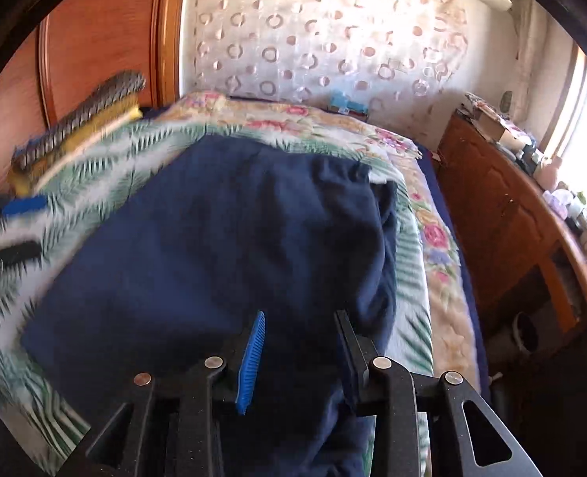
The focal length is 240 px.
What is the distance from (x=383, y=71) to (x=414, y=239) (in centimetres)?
185.4

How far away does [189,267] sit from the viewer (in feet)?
0.46

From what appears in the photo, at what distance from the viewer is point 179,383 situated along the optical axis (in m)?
0.06

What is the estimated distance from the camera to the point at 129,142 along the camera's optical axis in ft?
0.97

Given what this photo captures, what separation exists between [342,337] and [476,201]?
5.024 ft

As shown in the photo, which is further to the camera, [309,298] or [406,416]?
[309,298]

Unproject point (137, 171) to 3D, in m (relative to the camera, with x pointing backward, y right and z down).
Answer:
(-0.247, -0.189, -0.084)

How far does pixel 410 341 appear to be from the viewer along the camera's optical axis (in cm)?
15.8

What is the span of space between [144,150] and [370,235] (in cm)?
31.6

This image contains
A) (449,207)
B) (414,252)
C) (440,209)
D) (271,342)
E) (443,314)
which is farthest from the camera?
(449,207)

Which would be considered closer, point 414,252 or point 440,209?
point 414,252

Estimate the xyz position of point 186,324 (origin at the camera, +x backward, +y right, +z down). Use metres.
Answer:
(-0.112, -0.056, 0.043)

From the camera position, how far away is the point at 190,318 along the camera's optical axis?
11.5 cm

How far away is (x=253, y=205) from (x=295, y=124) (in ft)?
3.23

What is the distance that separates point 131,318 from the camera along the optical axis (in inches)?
4.32

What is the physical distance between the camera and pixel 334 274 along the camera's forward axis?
13.7cm

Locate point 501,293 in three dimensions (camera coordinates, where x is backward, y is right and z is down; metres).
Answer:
(-0.813, 0.977, 0.235)

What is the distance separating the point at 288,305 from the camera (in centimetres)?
12.7

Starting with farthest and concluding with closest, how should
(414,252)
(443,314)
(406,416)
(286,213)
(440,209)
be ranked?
1. (440,209)
2. (443,314)
3. (414,252)
4. (286,213)
5. (406,416)

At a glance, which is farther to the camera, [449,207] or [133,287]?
[449,207]

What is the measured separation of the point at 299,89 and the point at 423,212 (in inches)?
59.91

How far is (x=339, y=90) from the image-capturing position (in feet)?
5.38

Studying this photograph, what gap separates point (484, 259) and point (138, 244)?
4.610ft
